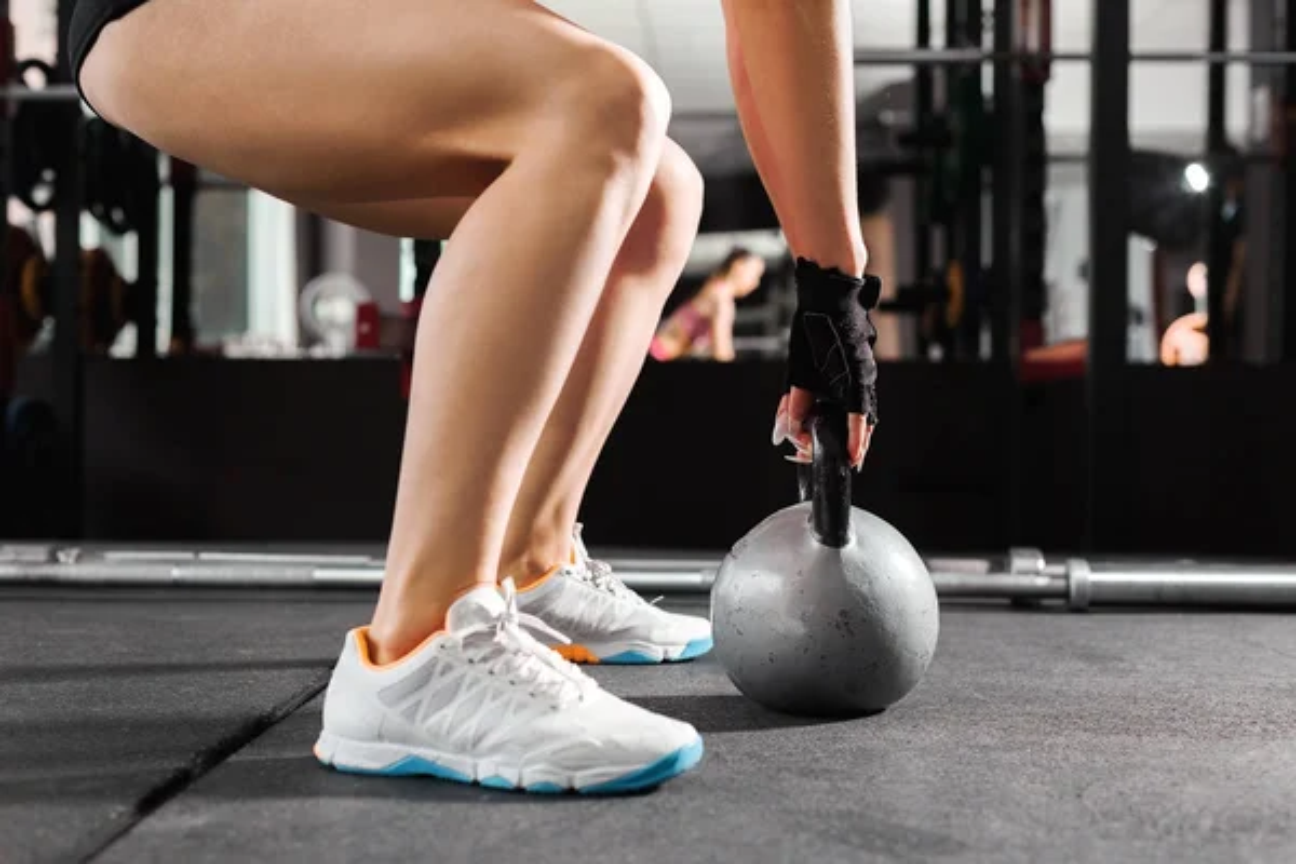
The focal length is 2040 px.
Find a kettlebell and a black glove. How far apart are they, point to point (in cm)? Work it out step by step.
Kettlebell: at (824, 599), depth ~ 157.8 cm
Black glove: at (834, 338), depth ~ 148.1 cm
Difference across the image ~ 19.8 cm
Depth difference = 157.8 - 148.1 = 9.7 cm
Distance = sqrt(difference across the image**2 + depth difference**2) = sqrt(19.8**2 + 9.7**2) = 22.0 cm
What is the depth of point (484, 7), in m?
1.389
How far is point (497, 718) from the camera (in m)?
1.398
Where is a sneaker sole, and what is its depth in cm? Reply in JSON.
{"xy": [489, 772], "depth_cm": 139.2}
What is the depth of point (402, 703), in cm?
142.0
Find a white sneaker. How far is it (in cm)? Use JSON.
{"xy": [493, 711], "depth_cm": 140.0}
